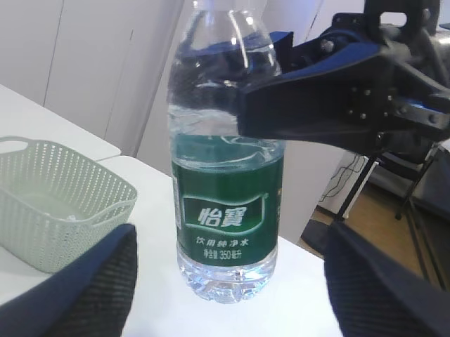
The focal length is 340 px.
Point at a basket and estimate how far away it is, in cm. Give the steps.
Location: (63, 201)
Edges: (22, 259), (78, 152)
Apparent span = √((78 − 22)² + (259 − 152)²) = 121 px
Physical span ≈ 17.2 cm
Depth = focal length × physical span ÷ apparent span = 340 × 17.2 ÷ 121 = 48.3 cm
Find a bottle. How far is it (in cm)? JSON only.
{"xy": [227, 175], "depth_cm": 17.0}
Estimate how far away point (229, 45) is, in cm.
16.2
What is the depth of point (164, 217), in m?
0.616
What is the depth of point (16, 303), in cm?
7.3
